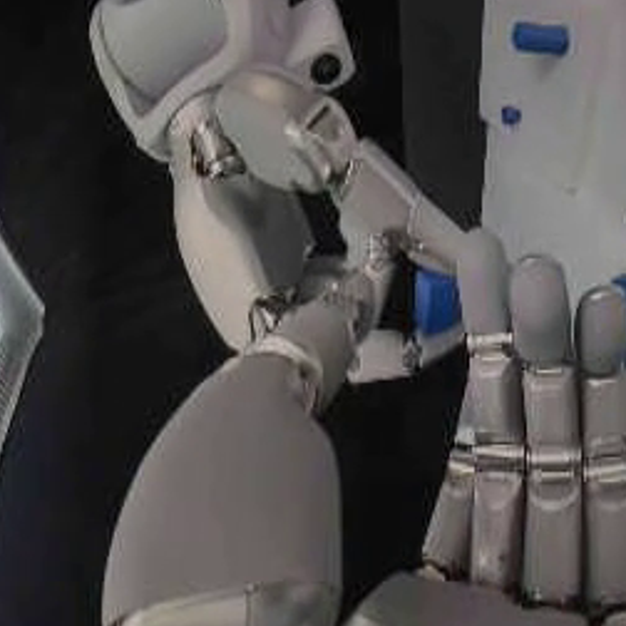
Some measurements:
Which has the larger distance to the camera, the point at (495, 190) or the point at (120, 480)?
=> It would be the point at (120, 480).
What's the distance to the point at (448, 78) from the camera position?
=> About 39.5 centimetres from the camera.
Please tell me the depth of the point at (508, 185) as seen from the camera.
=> About 29.4 centimetres.
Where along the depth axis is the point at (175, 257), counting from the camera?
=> Estimated at 132.0 centimetres.
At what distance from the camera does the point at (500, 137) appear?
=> Roughly 28.8 centimetres.
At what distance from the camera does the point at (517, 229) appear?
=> Its depth is about 29.3 centimetres.
